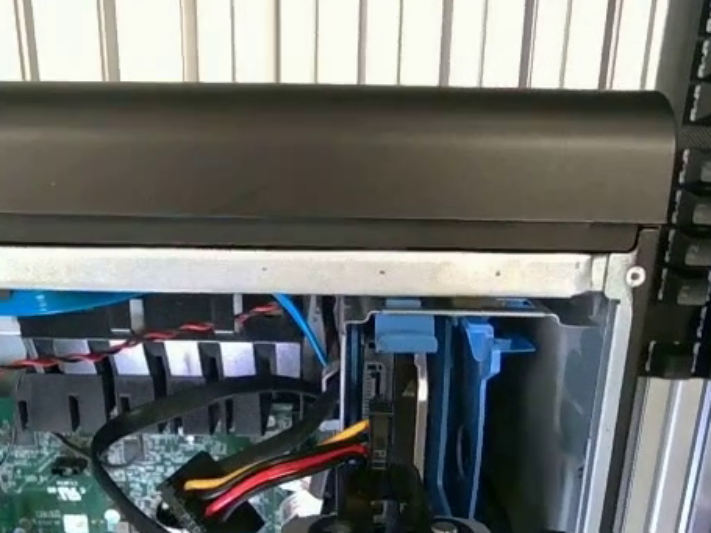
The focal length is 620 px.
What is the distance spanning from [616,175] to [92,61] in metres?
0.258

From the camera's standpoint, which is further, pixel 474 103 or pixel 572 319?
pixel 572 319

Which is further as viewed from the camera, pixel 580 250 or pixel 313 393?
pixel 313 393

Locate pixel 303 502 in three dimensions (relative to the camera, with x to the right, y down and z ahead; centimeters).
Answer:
(-2.3, 10.4, 26.3)

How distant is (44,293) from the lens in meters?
0.156

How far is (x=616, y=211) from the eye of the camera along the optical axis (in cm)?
14.8

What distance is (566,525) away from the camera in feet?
0.613

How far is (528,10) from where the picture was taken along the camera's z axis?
304 mm

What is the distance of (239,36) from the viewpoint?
0.304 meters

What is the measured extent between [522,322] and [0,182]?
0.523 ft

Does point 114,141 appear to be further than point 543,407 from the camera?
No

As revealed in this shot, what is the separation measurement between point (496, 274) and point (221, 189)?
6.8cm

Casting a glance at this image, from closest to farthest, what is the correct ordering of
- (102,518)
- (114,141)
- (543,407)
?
(114,141)
(543,407)
(102,518)

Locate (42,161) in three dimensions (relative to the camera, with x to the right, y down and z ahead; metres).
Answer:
(-0.073, -0.024, 0.141)

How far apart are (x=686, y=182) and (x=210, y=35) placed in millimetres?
237

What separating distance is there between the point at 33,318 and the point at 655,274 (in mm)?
285

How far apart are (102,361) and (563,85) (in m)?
0.246

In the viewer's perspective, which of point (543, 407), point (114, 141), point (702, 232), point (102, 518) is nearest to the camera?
point (114, 141)

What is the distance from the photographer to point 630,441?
0.354 m

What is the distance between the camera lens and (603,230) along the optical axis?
150 mm

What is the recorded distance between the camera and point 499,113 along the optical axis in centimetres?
14.7

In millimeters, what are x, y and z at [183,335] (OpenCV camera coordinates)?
(-61, 24, 213)

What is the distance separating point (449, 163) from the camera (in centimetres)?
14.5
